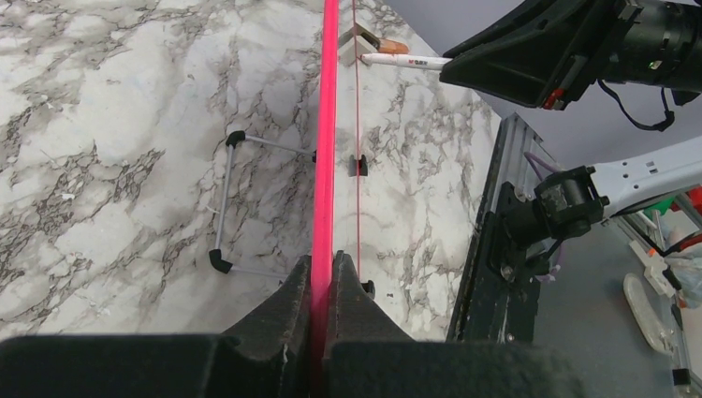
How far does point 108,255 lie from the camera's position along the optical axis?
0.318 m

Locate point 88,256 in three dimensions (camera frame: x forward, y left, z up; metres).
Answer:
(0.309, 0.205, -0.045)

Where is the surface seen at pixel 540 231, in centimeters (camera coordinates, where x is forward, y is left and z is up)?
(59.8, -28.0, -4.9)

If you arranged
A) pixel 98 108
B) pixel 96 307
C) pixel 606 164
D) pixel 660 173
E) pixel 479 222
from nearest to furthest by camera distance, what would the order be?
1. pixel 96 307
2. pixel 98 108
3. pixel 660 173
4. pixel 606 164
5. pixel 479 222

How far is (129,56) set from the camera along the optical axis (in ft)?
1.336

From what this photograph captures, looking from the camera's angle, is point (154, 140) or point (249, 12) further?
point (249, 12)

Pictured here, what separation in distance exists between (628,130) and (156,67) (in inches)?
32.41

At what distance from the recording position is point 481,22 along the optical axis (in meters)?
0.758

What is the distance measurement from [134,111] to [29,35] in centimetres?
10.6

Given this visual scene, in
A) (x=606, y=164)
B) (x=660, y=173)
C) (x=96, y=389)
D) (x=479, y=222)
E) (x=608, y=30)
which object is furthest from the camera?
(x=479, y=222)

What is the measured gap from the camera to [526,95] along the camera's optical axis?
32.4 cm

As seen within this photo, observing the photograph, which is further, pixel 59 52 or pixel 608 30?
pixel 59 52

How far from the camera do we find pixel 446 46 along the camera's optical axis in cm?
81.2

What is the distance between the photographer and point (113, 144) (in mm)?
359

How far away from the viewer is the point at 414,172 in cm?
58.7

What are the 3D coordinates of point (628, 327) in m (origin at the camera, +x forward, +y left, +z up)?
(0.747, -0.517, -0.239)

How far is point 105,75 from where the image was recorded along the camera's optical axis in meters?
0.384

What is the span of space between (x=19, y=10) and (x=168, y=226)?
238 mm

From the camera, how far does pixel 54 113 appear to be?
0.342 meters

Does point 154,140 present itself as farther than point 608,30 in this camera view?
Yes

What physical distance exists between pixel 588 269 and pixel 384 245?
1.591ft

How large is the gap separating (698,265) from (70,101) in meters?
1.206

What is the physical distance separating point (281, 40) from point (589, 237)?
693 mm
